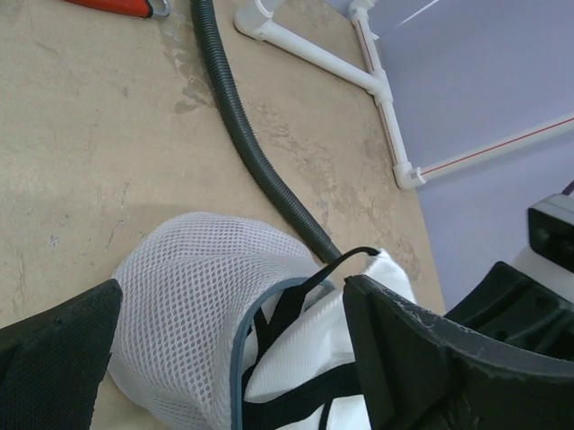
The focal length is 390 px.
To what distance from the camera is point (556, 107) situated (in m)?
0.699

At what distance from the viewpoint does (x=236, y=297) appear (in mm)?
231

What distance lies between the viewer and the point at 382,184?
2.301 ft

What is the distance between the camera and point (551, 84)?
2.320 feet

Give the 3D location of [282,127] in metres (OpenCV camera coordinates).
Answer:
(-0.008, -0.116, 0.517)

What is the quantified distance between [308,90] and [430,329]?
55.0cm

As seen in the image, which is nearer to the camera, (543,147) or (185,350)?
(185,350)

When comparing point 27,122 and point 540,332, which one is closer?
point 540,332

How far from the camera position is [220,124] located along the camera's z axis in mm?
430

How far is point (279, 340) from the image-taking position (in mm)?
218

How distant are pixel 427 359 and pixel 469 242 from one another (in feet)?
2.482

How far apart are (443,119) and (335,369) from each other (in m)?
0.726

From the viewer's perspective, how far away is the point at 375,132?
74.0 centimetres

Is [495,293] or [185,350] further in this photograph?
[495,293]

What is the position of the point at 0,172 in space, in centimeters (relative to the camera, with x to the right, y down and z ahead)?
(-19.9, -3.0, 25.1)

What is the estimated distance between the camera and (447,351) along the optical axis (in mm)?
80

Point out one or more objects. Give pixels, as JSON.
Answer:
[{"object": "mesh laundry bag", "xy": [178, 296]}]

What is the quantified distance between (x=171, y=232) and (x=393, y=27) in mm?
834
